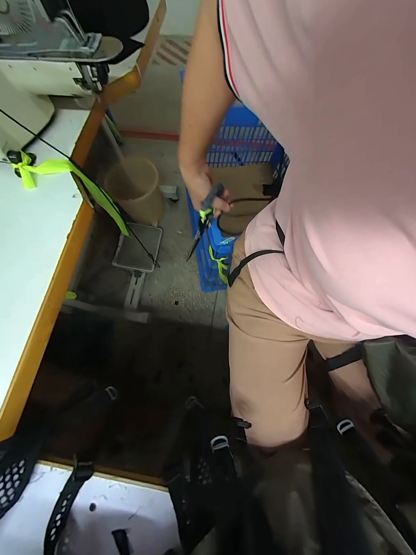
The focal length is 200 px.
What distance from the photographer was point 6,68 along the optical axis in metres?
0.337

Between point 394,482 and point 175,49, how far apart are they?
9.275ft

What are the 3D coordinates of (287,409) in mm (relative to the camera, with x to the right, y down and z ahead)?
(127, 212, 326)

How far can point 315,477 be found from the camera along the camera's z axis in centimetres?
25.7

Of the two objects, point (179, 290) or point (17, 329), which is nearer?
point (17, 329)

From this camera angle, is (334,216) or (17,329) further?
(17,329)

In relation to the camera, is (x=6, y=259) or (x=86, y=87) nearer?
(x=86, y=87)

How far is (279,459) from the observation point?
0.931 feet

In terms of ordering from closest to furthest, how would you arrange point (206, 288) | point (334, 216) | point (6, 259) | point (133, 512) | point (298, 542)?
point (334, 216)
point (298, 542)
point (133, 512)
point (6, 259)
point (206, 288)

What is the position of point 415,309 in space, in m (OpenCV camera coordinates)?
(0.173, 0.027, 0.170)

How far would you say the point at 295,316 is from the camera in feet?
1.152

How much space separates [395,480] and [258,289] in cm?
31.1

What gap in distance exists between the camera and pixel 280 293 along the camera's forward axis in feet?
1.154

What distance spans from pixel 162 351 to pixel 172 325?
0.451 feet

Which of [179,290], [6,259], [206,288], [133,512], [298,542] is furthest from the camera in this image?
[179,290]

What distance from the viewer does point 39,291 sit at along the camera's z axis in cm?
76.0

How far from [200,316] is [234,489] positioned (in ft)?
2.818

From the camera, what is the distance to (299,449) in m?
0.294

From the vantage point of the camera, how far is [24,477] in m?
0.263

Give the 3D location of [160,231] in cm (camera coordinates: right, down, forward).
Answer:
(-27.7, -26.4, 117.9)

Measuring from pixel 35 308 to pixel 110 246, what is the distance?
524mm

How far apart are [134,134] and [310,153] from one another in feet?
5.875

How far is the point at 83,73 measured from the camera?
1.110 feet
